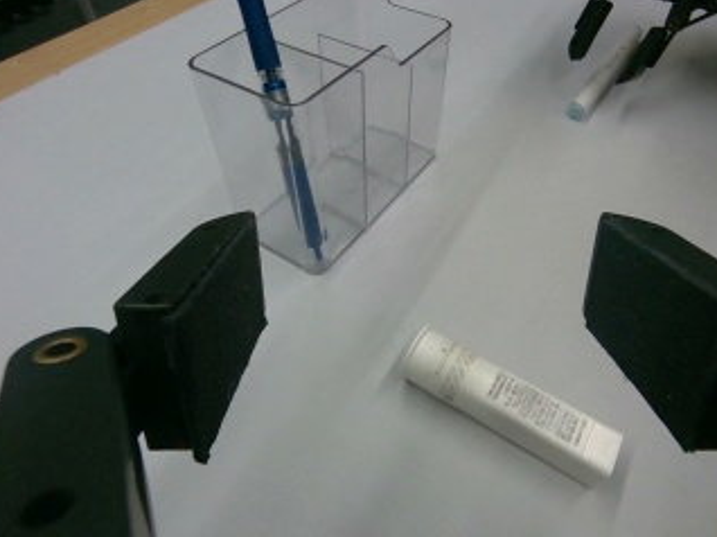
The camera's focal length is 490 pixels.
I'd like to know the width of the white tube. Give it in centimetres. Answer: approximately 2.3 cm
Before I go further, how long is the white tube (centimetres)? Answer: approximately 8.9 cm
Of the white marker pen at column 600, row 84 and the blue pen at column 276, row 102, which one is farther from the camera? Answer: the white marker pen
